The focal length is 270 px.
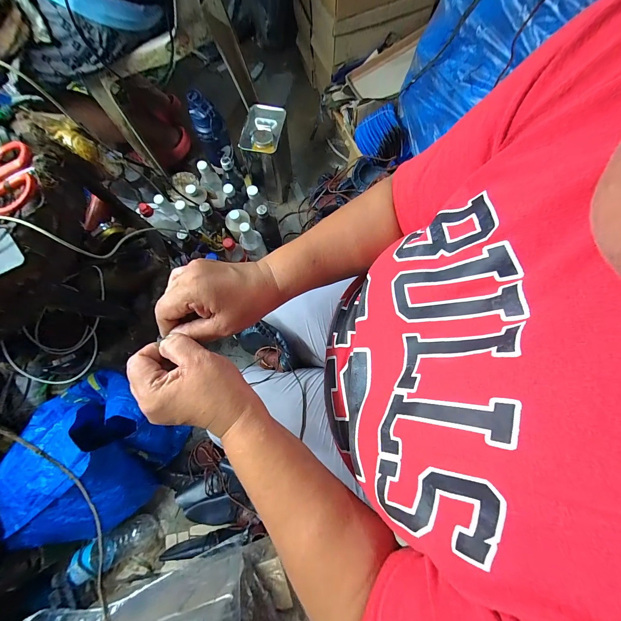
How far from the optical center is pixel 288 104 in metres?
1.001

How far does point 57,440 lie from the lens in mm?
527

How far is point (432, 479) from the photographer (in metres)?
0.159

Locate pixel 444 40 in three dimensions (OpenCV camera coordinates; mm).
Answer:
(272, -549, 543)

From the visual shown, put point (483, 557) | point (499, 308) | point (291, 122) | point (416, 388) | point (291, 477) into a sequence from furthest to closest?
point (291, 122) → point (291, 477) → point (416, 388) → point (499, 308) → point (483, 557)

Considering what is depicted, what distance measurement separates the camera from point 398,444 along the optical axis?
0.594 feet

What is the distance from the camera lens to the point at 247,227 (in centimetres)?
73.5

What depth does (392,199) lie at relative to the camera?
0.289m

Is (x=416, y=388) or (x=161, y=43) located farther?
(x=161, y=43)

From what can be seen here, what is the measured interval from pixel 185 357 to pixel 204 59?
1.377 m

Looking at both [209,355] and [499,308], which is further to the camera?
[209,355]

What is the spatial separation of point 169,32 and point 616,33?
81.1cm

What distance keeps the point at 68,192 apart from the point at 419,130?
73.4cm

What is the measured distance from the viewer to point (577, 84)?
140 mm

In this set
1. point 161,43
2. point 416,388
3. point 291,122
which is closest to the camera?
point 416,388

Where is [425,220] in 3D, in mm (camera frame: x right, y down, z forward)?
(106, -83, 247)

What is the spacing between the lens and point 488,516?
0.435ft

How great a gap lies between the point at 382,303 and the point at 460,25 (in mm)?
626

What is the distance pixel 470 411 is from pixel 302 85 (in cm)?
126.2

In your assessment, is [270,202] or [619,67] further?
[270,202]

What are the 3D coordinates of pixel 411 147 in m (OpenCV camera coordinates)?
(0.274, -0.444, 0.726)

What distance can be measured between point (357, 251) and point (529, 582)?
0.254 metres

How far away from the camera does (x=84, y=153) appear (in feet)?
1.268
